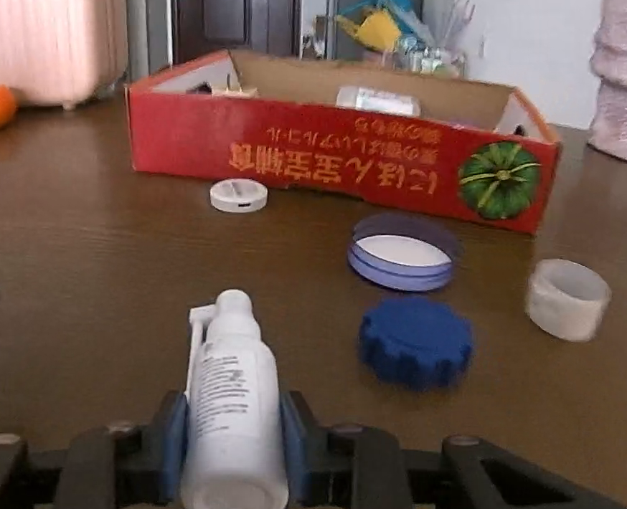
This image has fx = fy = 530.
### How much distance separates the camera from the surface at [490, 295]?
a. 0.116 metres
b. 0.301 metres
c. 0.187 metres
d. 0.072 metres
b

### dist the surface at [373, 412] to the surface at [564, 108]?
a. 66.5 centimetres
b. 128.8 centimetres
b

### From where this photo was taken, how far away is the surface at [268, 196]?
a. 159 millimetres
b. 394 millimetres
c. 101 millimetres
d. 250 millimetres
b

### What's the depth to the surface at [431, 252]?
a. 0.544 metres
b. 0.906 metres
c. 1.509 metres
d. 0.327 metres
d

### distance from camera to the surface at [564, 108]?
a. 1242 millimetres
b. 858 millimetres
a

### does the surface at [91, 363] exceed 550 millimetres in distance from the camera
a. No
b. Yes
a

